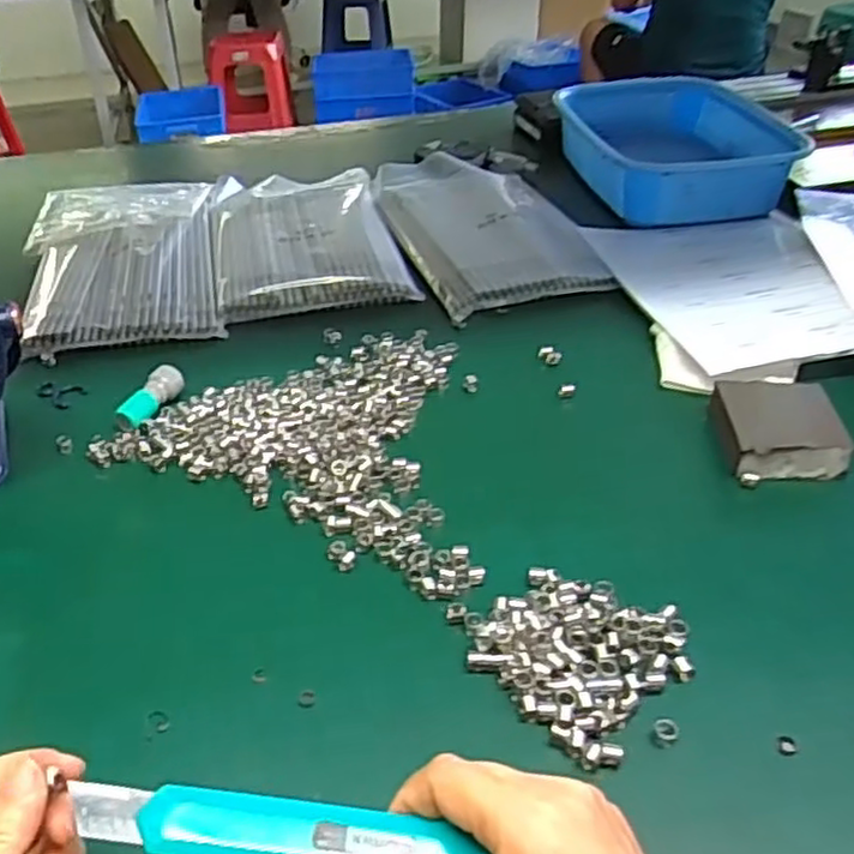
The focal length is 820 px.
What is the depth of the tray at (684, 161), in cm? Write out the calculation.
Edge pixels: (565, 160), (812, 141)
True size ≈ 28.5 cm
Size in pixels = √((812 − 565)² + (160 − 141)²) = 248 px
Distance = focal length × true size ÷ size in pixels = 820 × 28.5 ÷ 248 = 94.2 cm
